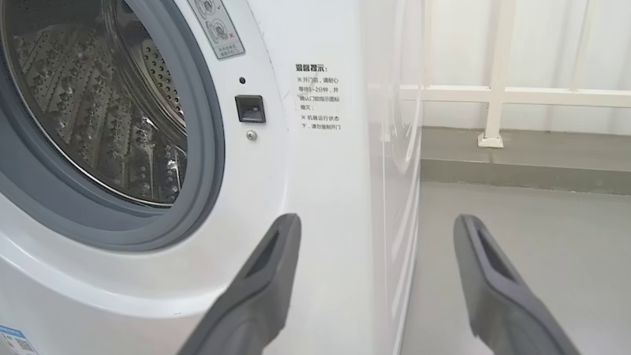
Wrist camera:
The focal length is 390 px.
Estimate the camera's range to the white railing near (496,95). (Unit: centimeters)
about 114.2 centimeters
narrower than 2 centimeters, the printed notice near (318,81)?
no
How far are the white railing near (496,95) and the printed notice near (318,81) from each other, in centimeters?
about 100.2 centimeters
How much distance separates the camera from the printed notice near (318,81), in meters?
about 0.263 meters
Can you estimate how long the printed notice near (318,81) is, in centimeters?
about 4.6 centimeters
